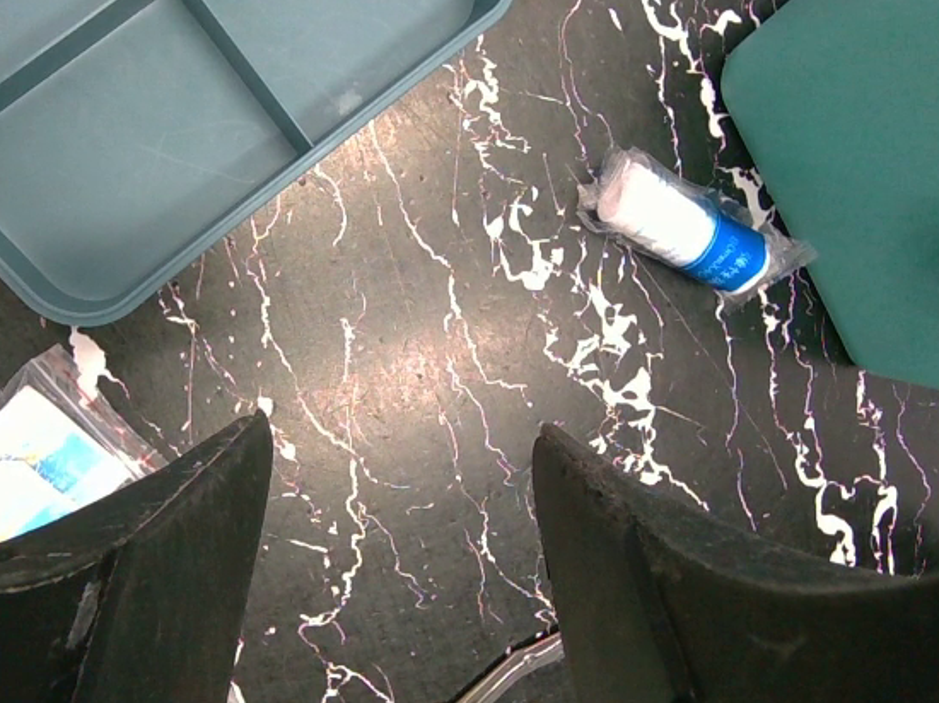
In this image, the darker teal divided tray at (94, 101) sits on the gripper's left.
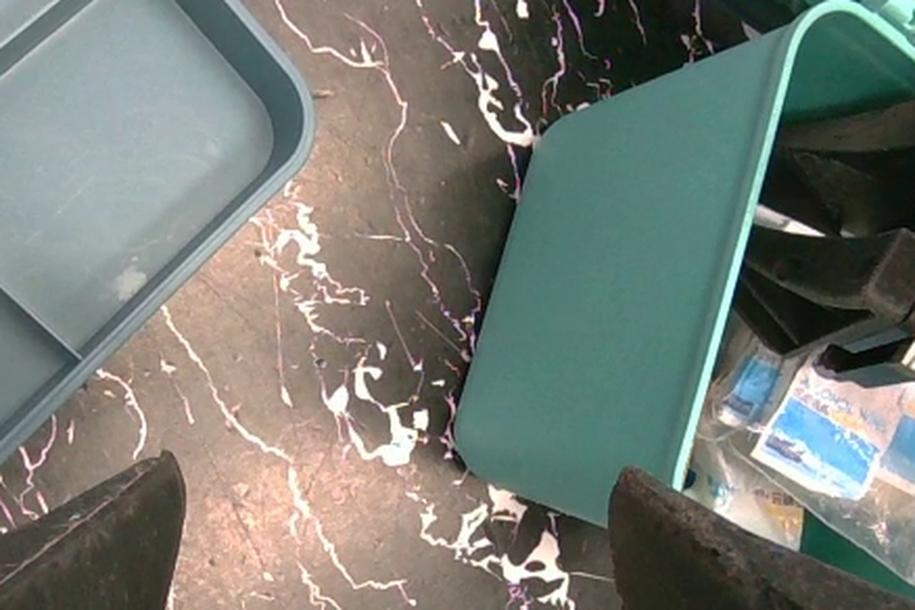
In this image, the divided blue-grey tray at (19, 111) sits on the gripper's left.
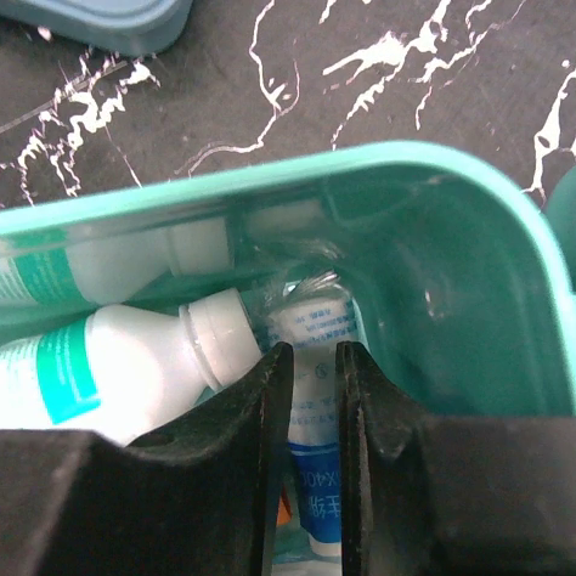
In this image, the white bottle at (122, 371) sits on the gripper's left.
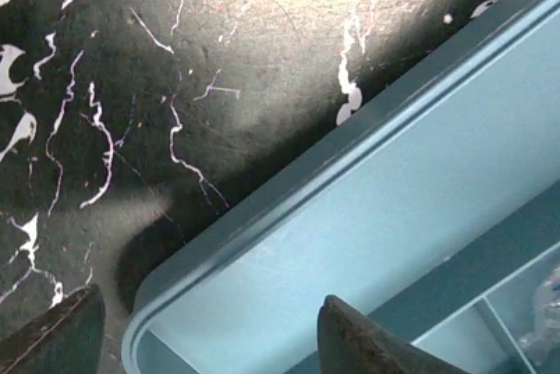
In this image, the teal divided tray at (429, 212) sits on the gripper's right.
